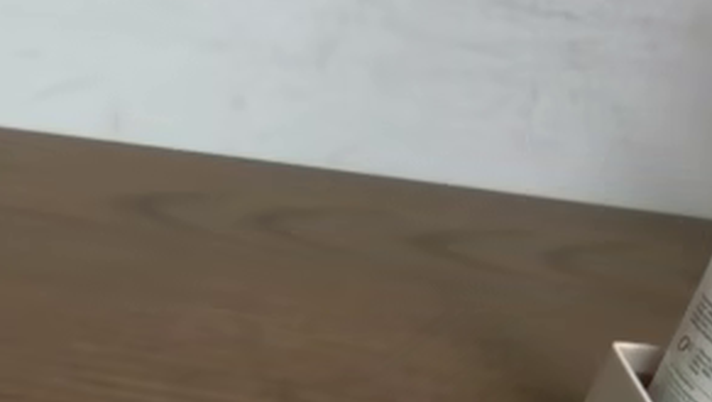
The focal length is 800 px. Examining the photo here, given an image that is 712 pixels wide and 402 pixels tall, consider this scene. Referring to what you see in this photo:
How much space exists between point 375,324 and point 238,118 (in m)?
0.222

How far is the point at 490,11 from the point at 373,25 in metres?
0.081

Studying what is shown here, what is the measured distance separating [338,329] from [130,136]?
0.839 feet

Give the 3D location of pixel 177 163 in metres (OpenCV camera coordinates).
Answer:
(-0.133, -0.028, 0.581)

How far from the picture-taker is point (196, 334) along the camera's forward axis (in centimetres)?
40.3

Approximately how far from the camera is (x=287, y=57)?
584mm

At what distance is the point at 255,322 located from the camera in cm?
42.4

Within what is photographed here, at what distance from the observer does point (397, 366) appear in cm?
41.9

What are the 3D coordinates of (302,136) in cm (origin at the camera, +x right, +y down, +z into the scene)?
(-4.3, -4.8, 61.3)

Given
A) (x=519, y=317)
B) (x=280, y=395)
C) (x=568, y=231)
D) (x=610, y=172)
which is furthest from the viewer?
(x=610, y=172)

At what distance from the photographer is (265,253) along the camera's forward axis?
1.612 ft

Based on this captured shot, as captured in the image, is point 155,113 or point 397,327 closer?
point 397,327

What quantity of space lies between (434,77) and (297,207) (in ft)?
0.464

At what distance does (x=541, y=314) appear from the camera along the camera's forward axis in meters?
0.500

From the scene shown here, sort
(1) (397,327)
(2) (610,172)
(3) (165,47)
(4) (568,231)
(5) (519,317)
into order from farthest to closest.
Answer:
(2) (610,172), (4) (568,231), (3) (165,47), (5) (519,317), (1) (397,327)

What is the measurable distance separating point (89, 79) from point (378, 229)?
0.775ft

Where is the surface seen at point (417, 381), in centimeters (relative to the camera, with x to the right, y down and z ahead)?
(3.0, 9.2, 41.2)

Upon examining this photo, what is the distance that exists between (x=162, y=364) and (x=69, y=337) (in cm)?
4.9

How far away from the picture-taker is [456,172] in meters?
0.645

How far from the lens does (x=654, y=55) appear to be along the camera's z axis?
2.045 feet

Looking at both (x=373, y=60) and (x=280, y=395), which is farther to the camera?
(x=373, y=60)

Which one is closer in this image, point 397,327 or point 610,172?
point 397,327

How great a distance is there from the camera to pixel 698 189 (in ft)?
2.233
